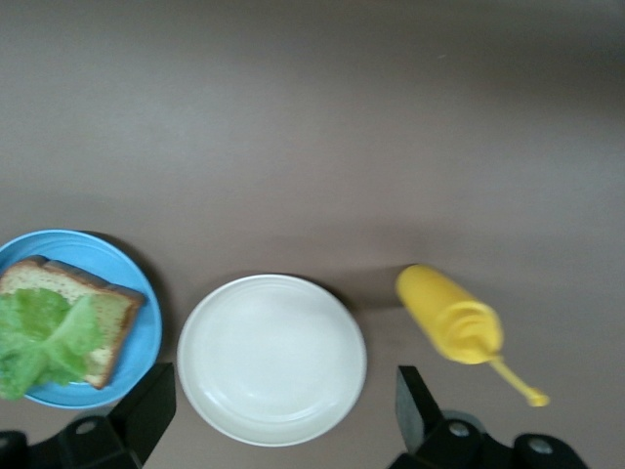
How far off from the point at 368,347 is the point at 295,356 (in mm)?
83

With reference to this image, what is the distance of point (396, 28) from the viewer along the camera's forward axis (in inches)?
14.74

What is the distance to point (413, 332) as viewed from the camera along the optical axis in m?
0.422

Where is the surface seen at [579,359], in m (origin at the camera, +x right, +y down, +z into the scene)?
(0.300, 0.139, 0.423)

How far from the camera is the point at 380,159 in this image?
0.394 meters

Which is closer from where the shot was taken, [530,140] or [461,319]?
[461,319]

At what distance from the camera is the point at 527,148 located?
39.0 cm

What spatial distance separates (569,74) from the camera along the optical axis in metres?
0.380

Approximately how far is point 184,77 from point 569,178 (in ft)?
1.357

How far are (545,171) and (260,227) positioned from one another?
0.306 m

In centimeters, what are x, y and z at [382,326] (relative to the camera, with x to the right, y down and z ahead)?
(7.5, 10.1, 42.1)

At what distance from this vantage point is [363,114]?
38.7cm

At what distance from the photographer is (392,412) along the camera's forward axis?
0.439m

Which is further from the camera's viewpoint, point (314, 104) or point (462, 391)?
point (462, 391)

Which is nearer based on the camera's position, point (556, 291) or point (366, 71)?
point (366, 71)

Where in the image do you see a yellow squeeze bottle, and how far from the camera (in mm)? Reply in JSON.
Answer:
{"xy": [451, 319], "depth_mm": 283}

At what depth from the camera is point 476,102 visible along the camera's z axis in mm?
384

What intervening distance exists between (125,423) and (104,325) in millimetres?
333
